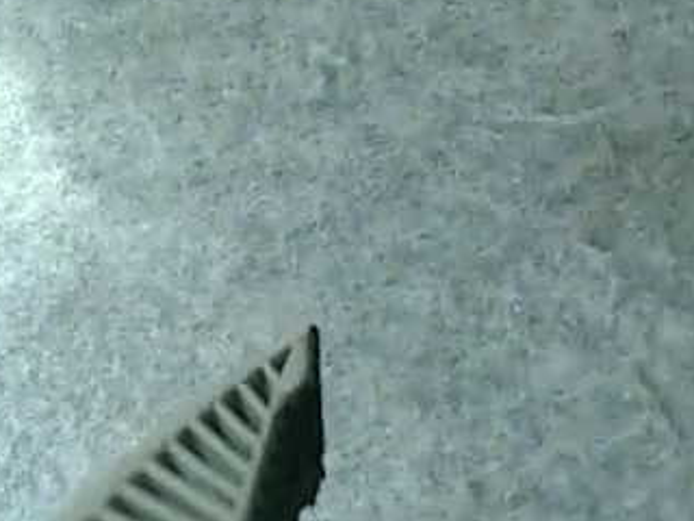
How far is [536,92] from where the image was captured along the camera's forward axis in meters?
0.239

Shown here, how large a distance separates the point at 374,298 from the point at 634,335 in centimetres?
6.5

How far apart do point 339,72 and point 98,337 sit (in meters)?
0.096

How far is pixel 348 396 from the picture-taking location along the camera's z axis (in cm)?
25.2

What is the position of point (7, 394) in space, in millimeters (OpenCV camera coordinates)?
(-92, 36, 276)

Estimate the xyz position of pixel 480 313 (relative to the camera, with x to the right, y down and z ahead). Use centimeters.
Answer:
(3.3, 1.3, 24.2)

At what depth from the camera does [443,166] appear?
0.804 ft

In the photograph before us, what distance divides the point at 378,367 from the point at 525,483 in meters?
0.046

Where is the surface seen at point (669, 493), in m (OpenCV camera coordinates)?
(0.076, 0.055, 0.230)

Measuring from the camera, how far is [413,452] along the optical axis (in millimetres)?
246

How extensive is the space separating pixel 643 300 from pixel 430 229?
0.055 meters

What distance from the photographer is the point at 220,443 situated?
106 mm

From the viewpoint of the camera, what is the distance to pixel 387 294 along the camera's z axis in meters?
0.249

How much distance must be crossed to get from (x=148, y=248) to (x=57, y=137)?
0.041 meters

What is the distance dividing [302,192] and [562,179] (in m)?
0.067

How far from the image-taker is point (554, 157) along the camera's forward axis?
0.780ft

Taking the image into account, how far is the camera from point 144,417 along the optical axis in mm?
267

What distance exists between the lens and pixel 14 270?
0.907 ft
